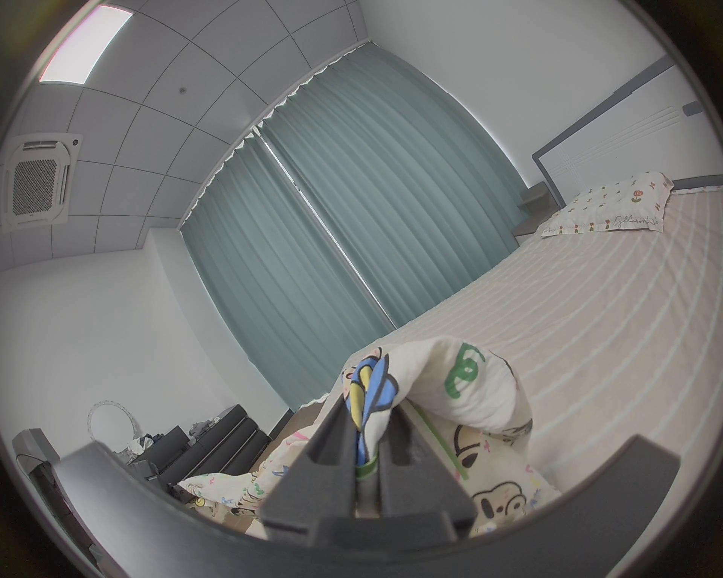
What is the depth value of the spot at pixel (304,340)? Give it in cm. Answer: I'd say 187.4 cm.
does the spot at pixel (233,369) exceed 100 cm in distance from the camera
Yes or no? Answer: Yes
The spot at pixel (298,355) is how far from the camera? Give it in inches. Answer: The camera is 75.9 in from the spot at pixel (298,355).
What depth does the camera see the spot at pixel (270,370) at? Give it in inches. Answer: Roughly 80.5 in.
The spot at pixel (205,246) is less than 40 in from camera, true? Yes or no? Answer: No
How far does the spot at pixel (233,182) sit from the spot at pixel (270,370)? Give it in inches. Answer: Around 86.0 in, point to point.
